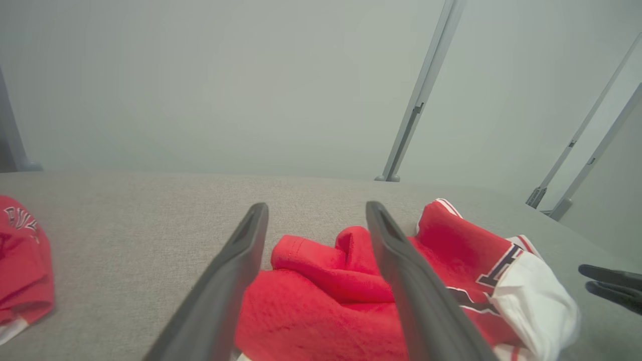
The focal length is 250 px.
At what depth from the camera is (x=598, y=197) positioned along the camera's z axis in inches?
48.34

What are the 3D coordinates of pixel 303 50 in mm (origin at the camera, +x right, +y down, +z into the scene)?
(-40, -299, 596)

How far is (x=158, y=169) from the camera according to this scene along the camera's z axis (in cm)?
61.0

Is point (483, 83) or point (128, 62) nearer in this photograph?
point (128, 62)

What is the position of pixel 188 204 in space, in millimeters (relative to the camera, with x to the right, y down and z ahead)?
(-155, 34, 294)

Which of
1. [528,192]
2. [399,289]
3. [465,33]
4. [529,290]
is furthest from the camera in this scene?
[528,192]

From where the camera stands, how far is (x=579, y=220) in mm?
1303

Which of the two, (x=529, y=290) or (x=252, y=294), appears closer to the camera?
(x=252, y=294)

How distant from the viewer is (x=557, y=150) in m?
1.15

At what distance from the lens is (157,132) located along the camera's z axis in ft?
1.88

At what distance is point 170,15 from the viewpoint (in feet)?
1.56

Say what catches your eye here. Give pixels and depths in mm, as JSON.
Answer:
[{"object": "red cloth", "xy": [321, 311], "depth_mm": 165}]

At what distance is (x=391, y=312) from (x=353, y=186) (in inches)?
10.85

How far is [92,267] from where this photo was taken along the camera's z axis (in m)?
0.19

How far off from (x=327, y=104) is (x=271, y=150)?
19.9 cm

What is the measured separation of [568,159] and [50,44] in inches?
75.11

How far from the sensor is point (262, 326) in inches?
6.28

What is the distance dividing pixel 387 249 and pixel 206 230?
0.747 ft
